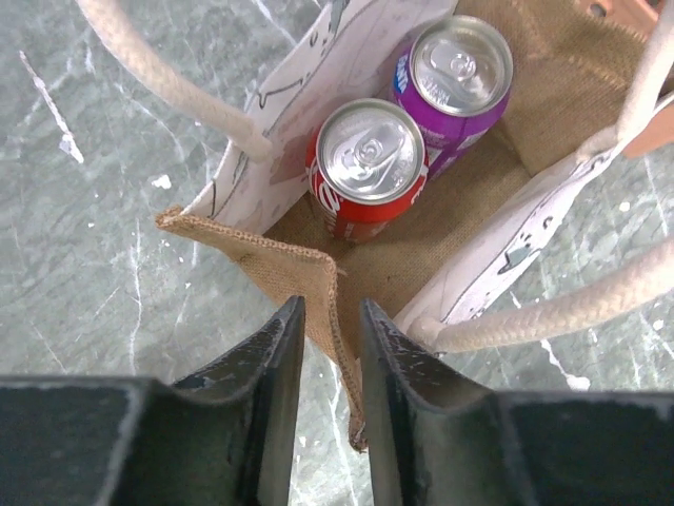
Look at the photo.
Measured point to point, the surface at column 166, row 113 and the surface at column 321, row 21 are 196 mm apart.
The camera is separated from the surface at column 476, row 131 by 220 mm.
Depth-wise, the surface at column 628, row 44 exceeds the surface at column 372, row 335 by 60 mm.
The surface at column 321, row 21 lies at roughly 172 mm from the camera.
The straight-line distance between the surface at column 628, row 44 and the surface at column 372, row 335 is 171 mm.
